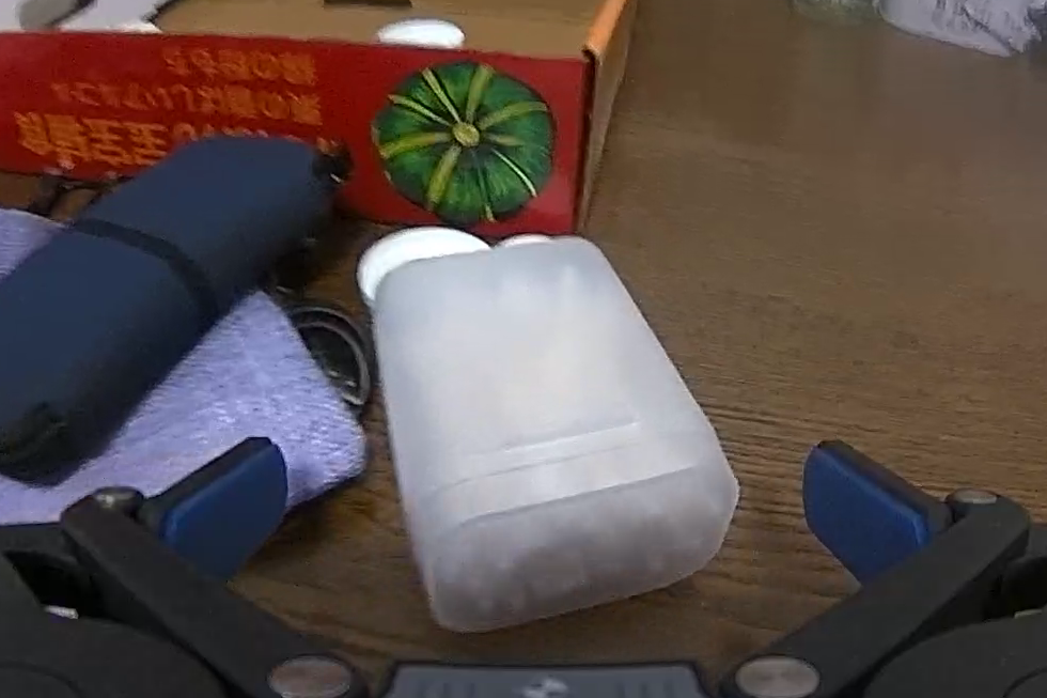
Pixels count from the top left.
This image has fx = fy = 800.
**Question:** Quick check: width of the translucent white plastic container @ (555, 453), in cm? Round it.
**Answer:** about 6 centimeters

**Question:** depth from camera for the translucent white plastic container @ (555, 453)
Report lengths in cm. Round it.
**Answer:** about 15 centimeters

